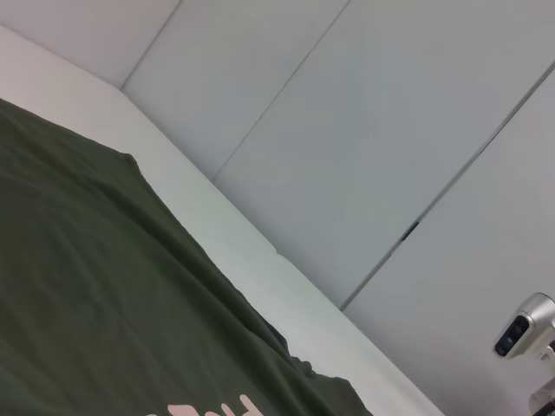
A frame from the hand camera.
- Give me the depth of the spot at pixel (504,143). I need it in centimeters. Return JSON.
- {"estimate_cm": 83.6}
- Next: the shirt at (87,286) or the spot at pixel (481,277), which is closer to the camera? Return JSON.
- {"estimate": "shirt at (87,286)"}
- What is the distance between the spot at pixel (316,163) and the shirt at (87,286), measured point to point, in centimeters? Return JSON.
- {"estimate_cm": 62.5}
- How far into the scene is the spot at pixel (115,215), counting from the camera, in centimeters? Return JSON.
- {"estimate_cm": 56.1}
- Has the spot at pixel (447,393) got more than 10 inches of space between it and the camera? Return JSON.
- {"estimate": true}
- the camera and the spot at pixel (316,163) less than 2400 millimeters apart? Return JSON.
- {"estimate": true}
